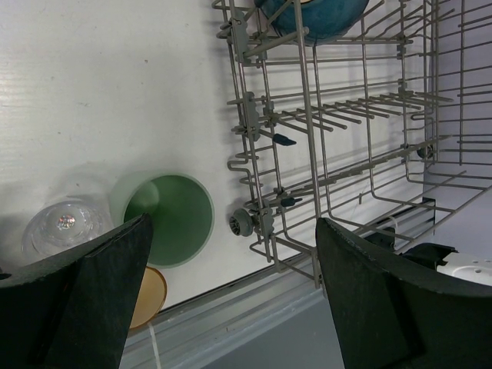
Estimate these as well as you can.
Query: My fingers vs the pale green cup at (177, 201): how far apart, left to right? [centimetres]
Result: 6.3 cm to the left
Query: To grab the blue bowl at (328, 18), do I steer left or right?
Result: right
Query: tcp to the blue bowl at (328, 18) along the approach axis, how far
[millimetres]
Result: 208 mm
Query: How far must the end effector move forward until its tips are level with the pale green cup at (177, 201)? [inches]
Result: 3.8 in
